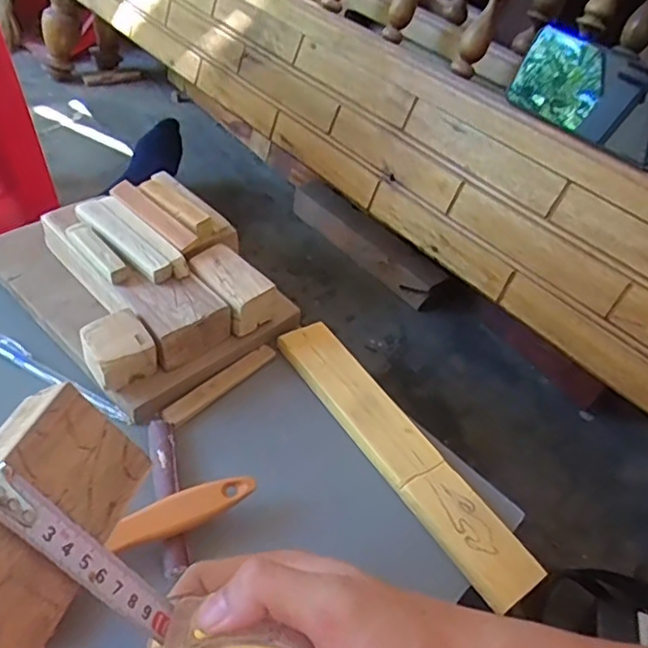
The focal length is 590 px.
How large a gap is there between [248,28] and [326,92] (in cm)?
19.9

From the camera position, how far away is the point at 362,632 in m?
0.236

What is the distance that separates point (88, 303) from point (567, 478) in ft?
1.955

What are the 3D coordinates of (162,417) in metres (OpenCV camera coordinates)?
(-0.111, 0.065, 0.411)

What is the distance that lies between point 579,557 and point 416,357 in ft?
1.041

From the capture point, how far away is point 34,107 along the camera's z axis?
1.256m

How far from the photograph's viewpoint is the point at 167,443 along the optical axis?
388mm

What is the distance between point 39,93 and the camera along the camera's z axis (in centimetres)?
129.2

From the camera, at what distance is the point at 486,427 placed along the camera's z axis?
2.547ft

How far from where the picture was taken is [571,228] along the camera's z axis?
584 millimetres

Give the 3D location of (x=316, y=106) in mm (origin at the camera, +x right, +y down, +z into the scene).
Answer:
(-10, -290, 794)

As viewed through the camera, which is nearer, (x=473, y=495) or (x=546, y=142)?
(x=473, y=495)

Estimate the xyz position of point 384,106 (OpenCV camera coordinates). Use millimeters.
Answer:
(73, -264, 722)

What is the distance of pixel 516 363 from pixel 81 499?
0.708 meters

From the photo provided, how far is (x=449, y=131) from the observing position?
66.2 cm

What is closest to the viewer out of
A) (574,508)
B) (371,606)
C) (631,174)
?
(371,606)

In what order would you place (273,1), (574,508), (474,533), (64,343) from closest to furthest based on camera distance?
(474,533)
(64,343)
(574,508)
(273,1)

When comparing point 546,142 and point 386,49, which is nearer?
point 546,142

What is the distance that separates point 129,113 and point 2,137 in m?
0.664

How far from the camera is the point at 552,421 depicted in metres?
0.800

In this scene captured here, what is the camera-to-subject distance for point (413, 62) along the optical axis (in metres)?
0.691

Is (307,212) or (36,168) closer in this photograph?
(36,168)

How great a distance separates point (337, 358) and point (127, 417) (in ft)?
0.524
